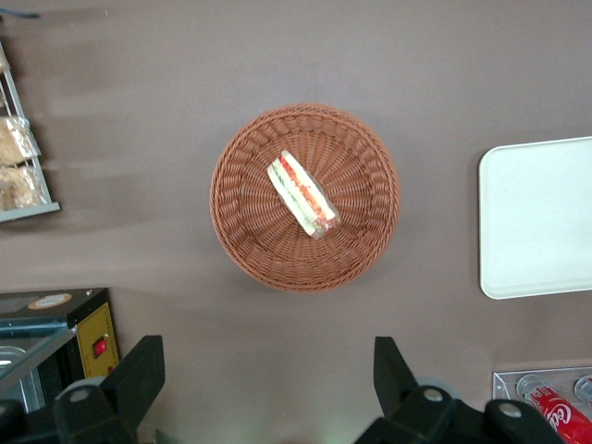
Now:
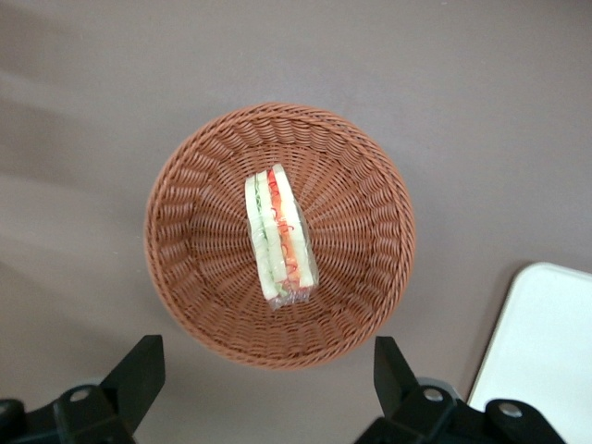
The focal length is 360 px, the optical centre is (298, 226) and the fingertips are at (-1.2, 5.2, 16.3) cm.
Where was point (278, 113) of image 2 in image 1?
[272, 117]
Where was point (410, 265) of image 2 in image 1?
[397, 183]
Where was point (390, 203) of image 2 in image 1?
[368, 147]
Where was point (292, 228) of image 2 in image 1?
[309, 187]
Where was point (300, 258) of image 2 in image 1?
[321, 203]
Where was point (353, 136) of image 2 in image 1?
[326, 112]
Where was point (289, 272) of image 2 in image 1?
[317, 213]
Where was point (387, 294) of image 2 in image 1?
[389, 209]
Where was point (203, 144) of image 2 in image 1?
[231, 156]
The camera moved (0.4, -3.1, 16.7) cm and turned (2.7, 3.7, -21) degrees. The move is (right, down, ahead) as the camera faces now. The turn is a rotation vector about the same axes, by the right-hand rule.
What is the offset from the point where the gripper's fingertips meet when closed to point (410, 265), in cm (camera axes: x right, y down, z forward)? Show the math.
Match in image 1: (397, 183)
Lens distortion: small
Corrected for the turn = (397, 183) rotated by (-2.7, -3.7, 21) degrees = (378, 234)
Disparity in x = 378 − 410 = -32 px
Pixels from centre = 378 − 298 = 80 px
Depth = (focal length × move right − pixels from centre × move ahead) / disparity = (360 × 0.4 − 80 × 16.7) / (-32) = (144 − 1336) / (-32) = -1192 / (-32) = 37.2 cm
Right of the camera = (x − centre x) × depth / focal length = (410 − 298) × 37.2 / 360 = 11.6 cm
Down from the camera = (y − centre y) × depth / focal length = (265 − 226) × 37.2 / 360 = 4.0 cm
Offset = (right, down, depth) − fingertips = (11.6, 4.0, 37.2) − (-1.2, 5.2, 16.3) = (12.8, -1.2, 20.9) cm
Between the fingers? no
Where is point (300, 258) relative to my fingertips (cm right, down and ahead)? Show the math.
Match in image 1: (321, 203)
Lens distortion: small
Corrected for the turn = (321, 203) rotated by (-2.7, -3.7, 21) degrees = (302, 225)
Disparity in y = 225 − 258 = -33 px
Pixels from centre = 225 − 226 = -1 px
Depth = (focal length × move down − pixels from centre × move ahead) / disparity = (360 × (-3.1) − (-1) × 16.7) / (-33) = (-1116 − (-16.7)) / (-33) = -1099.3 / (-33) = 33.3 cm
Right of the camera = (x − centre x) × depth / focal length = (300 − 298) × 33.3 / 360 = 0.2 cm
Down from the camera = (y − centre y) × depth / focal length = (258 − 226) × 33.3 / 360 = 3.0 cm
Offset = (right, down, depth) − fingertips = (0.2, 3.0, 33.3) − (-1.2, 5.2, 16.3) = (1.4, -2.2, 17.0) cm
Between the fingers? no
